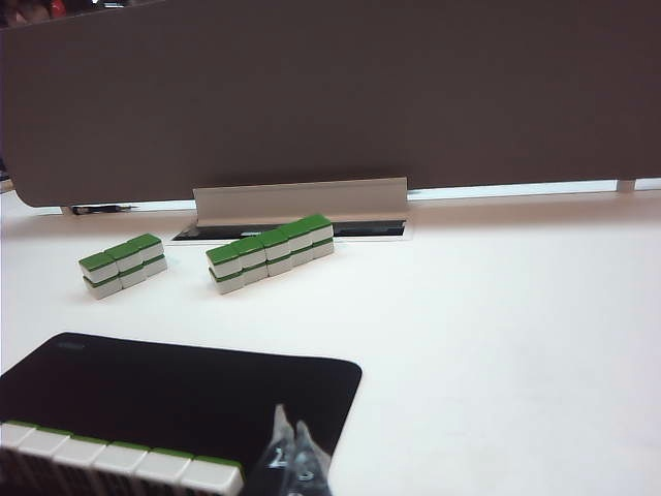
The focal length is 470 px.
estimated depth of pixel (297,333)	48.5 centimeters
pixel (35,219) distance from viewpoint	95.8 centimeters
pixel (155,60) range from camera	74.9 centimeters
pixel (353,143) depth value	74.4 centimeters
